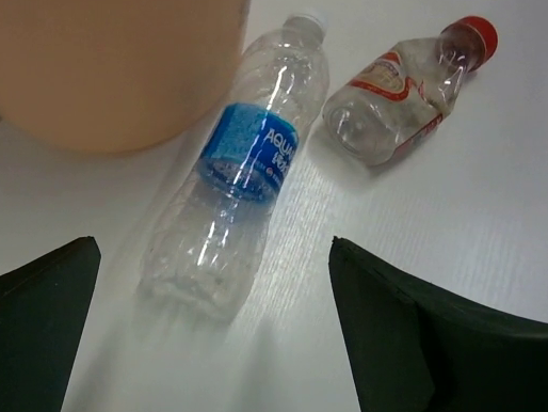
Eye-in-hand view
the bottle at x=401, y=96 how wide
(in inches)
2.4 in
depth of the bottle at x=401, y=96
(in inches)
10.8 in
